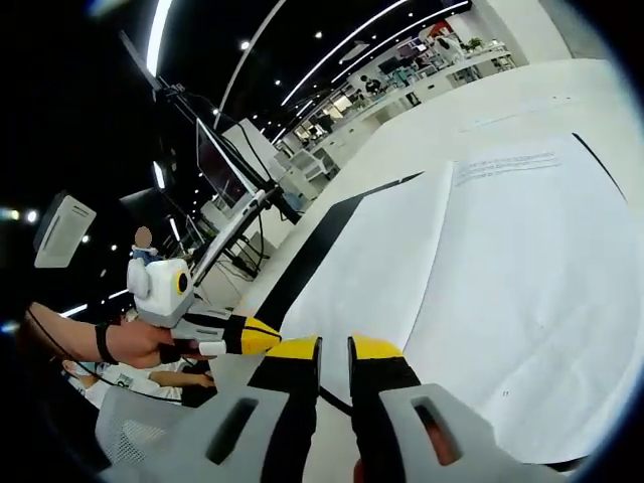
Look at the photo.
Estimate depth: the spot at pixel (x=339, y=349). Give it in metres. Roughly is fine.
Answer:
It's roughly 0.17 metres from the lens.
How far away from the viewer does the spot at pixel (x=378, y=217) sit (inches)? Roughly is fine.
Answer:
Around 11 inches.
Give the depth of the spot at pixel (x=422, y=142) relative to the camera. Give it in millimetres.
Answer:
It's 392 millimetres away.
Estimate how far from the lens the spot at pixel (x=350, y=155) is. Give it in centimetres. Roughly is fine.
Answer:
257 centimetres.
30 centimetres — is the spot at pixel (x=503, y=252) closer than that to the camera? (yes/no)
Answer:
yes
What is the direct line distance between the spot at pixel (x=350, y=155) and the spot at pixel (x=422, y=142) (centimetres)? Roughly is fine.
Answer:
roughly 237 centimetres
